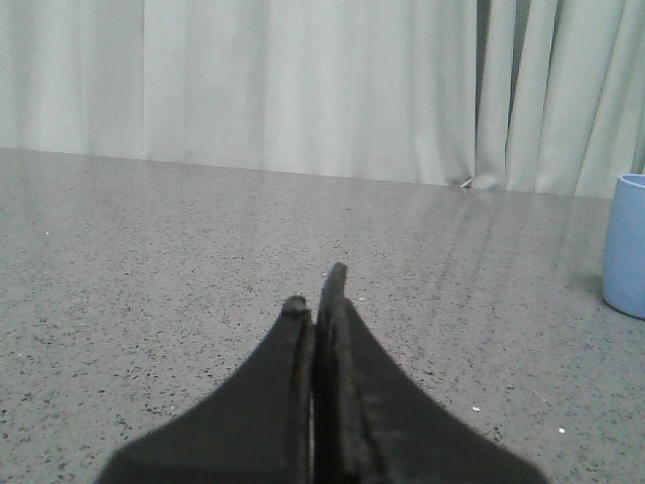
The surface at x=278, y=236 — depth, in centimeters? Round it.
51 centimeters

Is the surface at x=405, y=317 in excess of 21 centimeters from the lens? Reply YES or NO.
YES

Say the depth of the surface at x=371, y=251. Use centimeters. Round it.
49 centimeters

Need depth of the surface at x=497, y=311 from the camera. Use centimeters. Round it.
39 centimeters

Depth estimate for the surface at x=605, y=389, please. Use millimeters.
300 millimeters

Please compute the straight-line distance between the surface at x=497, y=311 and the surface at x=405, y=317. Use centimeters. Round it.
8 centimeters

